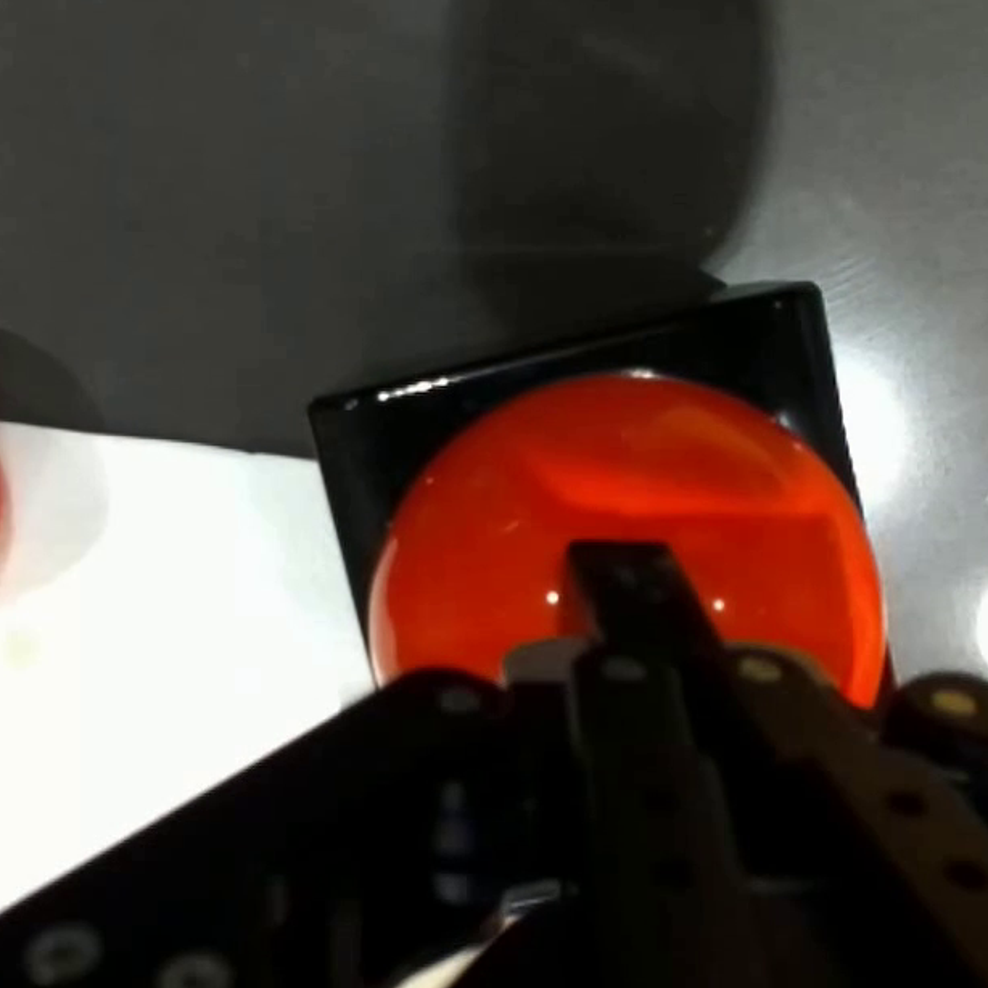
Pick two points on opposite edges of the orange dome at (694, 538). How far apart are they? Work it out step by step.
Physical span ≈ 7.9 cm
Edges: (393, 523), (870, 547)
Apparent span = √((870 - 393)² + (547 - 523)²) = 478 px
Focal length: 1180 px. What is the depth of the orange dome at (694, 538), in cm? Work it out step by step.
Distance = focal length · physical span / apparent span = 1180 · 7.9 / 478 = 19.5 cm
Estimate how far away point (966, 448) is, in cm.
28.2
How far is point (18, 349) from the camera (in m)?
0.296
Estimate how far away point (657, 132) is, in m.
0.275
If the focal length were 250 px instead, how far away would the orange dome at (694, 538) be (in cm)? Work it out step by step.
Distance = focal length · physical span / apparent span = 250 · 7.9 / 478 = 4.1 cm
